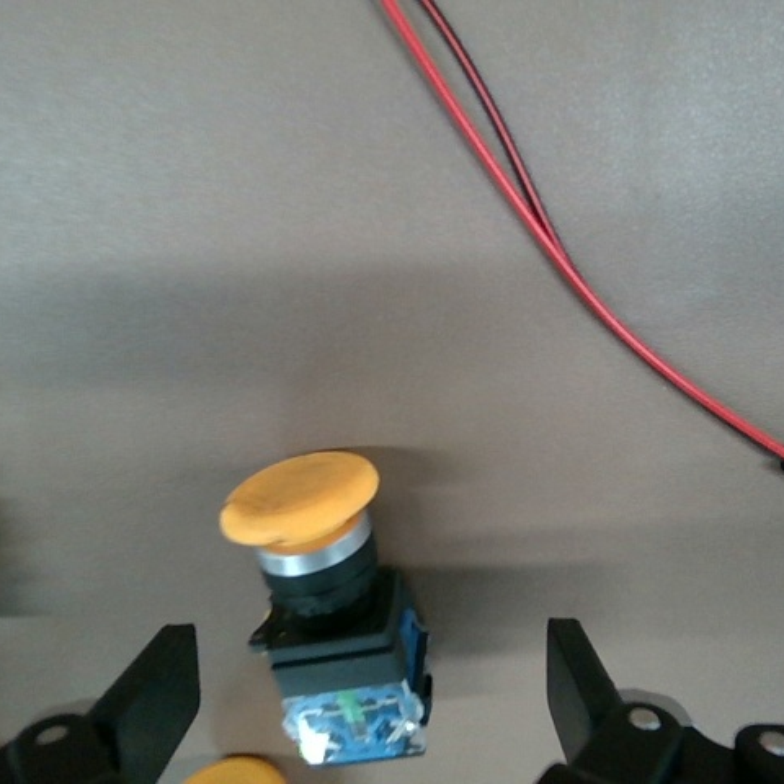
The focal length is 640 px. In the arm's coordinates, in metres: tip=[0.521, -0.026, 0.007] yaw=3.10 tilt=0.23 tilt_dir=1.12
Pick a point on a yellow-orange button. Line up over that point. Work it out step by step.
Yellow-orange button: pixel (322, 572)
Going straight down, the gripper lands at: (375, 638)
Error right in the image: about -0.009 m
Error up in the image: about 0.028 m
Image right, in the arm's axes = (cos(yaw), sin(yaw)) = (cos(3.10), sin(3.10)) = (-0.999, 0.042)
Image up, in the arm's axes = (-sin(yaw), cos(yaw)) = (-0.042, -0.999)
Move = error right * image right + error up * image up = -0.009 * (-0.999, 0.042) + 0.028 * (-0.042, -0.999) = (0.008, -0.028) m
New position = tip + move = (0.521, -0.026) + (0.008, -0.028) = (0.529, -0.054) m
Distance to move = sqrt(0.008^2 + (-0.028)^2) = 0.029 m
Lined up already (within 0.02 m)? 0.029 >= 0.02, so no
